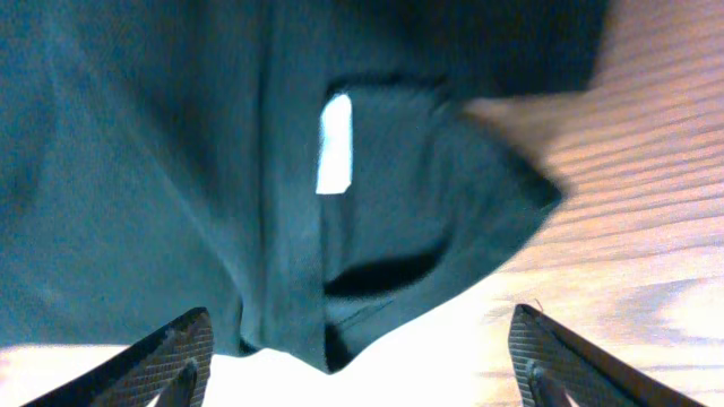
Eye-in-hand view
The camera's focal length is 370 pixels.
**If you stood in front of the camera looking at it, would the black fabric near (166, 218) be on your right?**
yes

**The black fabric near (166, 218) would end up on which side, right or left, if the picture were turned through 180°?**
right

